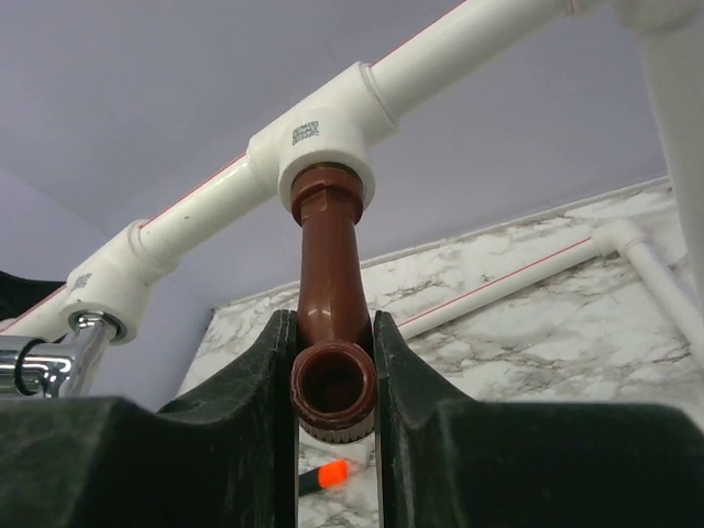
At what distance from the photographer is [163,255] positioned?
0.715 ft

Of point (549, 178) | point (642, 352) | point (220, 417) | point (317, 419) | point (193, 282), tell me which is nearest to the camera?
point (220, 417)

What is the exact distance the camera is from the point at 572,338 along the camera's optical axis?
465mm

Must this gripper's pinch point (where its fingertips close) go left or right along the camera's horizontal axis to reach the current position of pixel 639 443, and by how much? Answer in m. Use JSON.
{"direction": "right", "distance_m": 0.027}

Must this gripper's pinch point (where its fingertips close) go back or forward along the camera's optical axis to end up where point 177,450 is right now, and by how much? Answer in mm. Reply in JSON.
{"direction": "back", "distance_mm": 103}

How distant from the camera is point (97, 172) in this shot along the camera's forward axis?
73.8 cm

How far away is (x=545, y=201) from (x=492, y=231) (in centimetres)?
8.2

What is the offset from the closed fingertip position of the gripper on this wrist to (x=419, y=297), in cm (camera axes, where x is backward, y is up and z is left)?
(-49.2, -2.6, -10.1)

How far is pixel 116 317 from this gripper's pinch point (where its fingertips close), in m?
0.132

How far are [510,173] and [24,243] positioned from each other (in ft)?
2.739

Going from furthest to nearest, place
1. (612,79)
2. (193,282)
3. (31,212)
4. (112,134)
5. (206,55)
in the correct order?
(193,282)
(31,212)
(112,134)
(206,55)
(612,79)

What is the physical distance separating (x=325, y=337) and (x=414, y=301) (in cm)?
53.9

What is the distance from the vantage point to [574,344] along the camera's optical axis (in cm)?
46.0

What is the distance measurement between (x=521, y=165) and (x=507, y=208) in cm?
7.9

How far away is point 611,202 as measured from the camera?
0.544m

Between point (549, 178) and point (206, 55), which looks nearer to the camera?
point (206, 55)

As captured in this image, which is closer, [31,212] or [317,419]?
[317,419]

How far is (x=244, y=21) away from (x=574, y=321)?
0.500 metres

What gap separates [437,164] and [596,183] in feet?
0.684

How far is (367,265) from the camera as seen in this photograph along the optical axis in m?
0.765

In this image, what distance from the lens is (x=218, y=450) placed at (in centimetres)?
5.5

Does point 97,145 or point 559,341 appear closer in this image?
point 559,341

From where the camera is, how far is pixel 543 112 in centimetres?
49.9

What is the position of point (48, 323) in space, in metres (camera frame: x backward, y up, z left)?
(-0.255, -0.034, 0.184)

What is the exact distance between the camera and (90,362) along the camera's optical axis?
201 millimetres

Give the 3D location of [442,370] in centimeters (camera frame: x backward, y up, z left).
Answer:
(-53.8, -12.8, -10.9)

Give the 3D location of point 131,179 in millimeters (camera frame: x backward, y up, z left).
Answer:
(-735, 150, 385)
